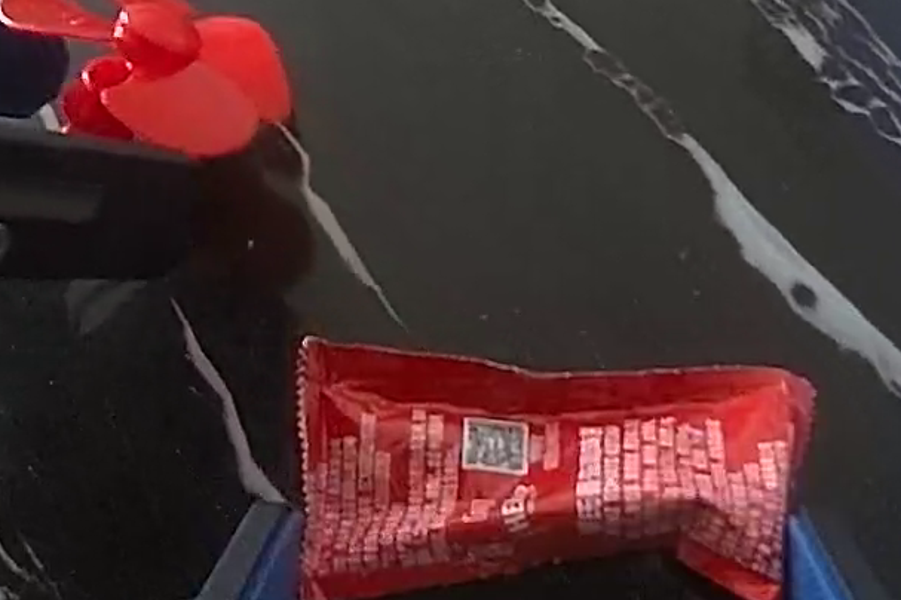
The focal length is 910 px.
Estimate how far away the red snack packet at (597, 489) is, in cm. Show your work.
Real size: about 6.6 cm
Edge pixels: (303, 471), (788, 502)
Size in pixels = sqrt((788 - 303)^2 + (502 - 471)^2) = 486 px
Depth = focal length * real size / size in pixels = 910 * 6.6 / 486 = 12.4 cm
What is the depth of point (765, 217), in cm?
14.2
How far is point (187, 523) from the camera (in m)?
0.123
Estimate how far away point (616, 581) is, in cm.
12.0
